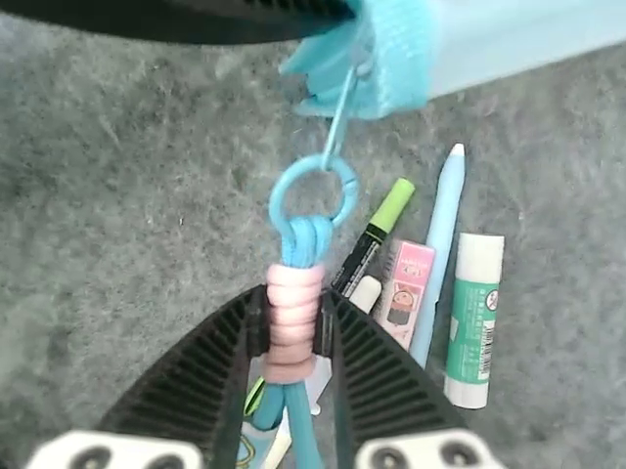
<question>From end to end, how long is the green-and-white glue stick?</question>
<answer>About 8.0 centimeters.</answer>
